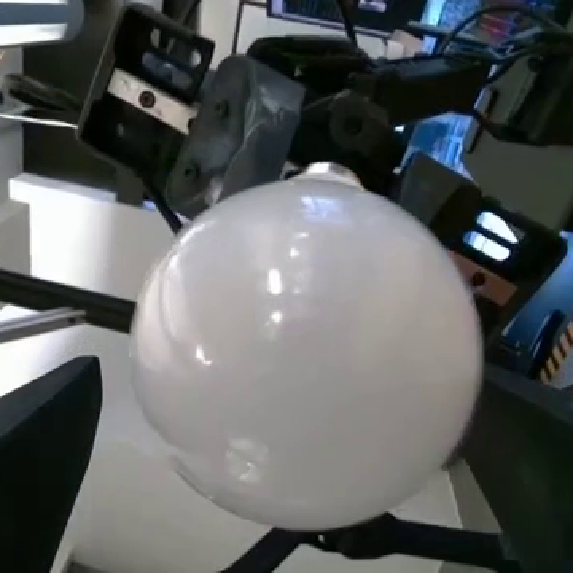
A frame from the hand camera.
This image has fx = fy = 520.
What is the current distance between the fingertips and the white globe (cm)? ~3.6 centimetres
